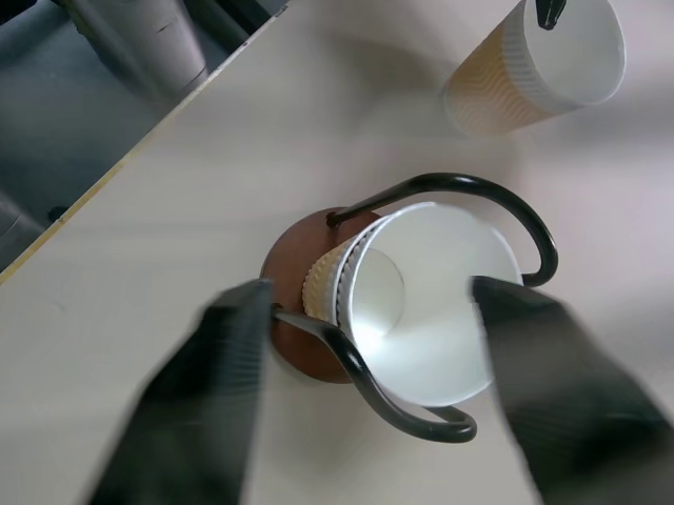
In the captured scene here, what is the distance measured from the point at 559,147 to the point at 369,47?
16.3 centimetres

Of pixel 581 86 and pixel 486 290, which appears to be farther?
pixel 581 86

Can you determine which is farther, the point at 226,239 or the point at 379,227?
the point at 226,239

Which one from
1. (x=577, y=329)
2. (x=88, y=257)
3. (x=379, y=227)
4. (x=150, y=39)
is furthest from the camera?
(x=150, y=39)

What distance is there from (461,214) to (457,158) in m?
0.137

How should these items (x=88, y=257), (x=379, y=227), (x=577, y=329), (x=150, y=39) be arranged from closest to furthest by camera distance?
(x=577, y=329) → (x=379, y=227) → (x=88, y=257) → (x=150, y=39)

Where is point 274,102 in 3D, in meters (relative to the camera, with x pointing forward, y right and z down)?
(0.246, -0.034, -0.089)

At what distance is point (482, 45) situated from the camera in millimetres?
238

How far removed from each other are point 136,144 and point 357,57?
0.146m

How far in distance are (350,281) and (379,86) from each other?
0.170 m

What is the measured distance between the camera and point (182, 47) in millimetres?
428

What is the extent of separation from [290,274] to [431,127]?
0.141m

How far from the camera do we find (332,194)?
0.826 ft

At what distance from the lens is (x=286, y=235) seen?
0.236m

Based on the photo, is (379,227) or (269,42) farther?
(269,42)

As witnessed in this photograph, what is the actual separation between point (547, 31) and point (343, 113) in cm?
11.7

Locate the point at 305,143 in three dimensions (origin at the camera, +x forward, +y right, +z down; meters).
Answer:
(0.250, -0.015, -0.065)

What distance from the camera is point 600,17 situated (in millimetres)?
220

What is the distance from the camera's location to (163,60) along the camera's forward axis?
0.418 metres

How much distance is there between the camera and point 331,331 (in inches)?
5.60

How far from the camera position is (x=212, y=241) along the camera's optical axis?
0.226 meters

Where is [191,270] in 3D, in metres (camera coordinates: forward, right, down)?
(0.221, -0.075, 0.010)

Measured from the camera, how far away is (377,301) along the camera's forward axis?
245 mm
